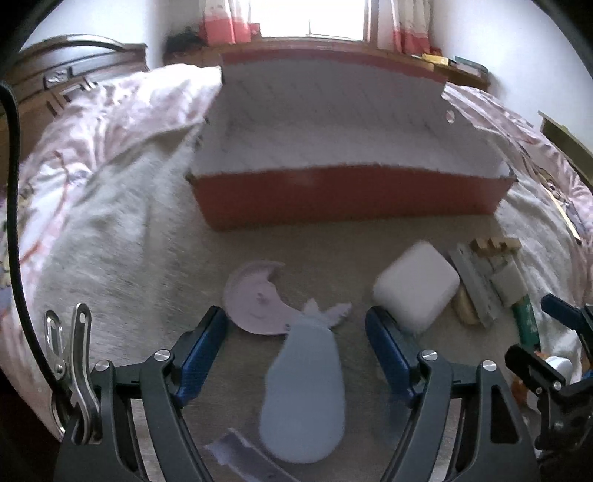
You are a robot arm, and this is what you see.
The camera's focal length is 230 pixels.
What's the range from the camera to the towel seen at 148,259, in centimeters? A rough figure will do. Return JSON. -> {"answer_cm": 14}
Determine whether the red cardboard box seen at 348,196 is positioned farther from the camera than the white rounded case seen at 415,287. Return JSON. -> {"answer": true}
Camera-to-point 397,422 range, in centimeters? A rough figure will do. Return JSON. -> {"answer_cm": 9}
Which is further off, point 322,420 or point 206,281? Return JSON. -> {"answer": "point 206,281"}
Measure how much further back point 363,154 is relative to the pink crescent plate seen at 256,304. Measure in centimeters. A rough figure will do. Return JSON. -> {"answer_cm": 8}
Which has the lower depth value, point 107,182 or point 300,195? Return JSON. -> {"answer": "point 300,195"}
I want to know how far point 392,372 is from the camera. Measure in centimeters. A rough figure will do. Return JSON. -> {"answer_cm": 7}
